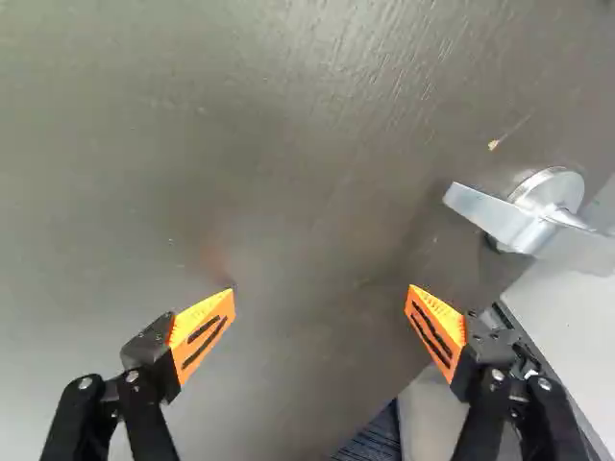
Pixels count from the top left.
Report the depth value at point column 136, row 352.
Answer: 0.105 m from the camera.
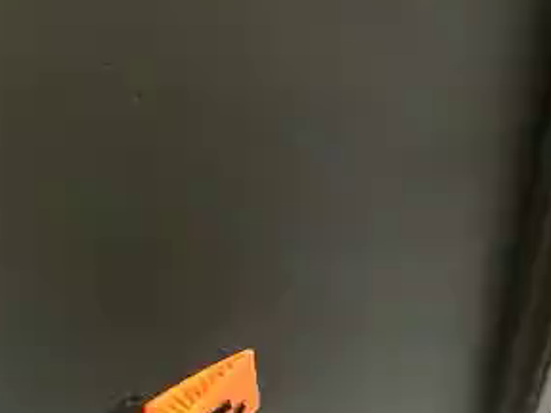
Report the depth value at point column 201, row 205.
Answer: 0.374 m from the camera.
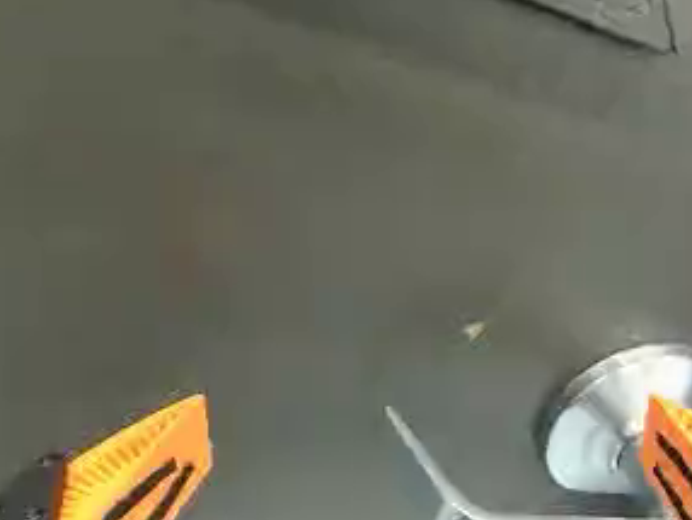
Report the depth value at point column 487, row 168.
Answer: 0.190 m from the camera.
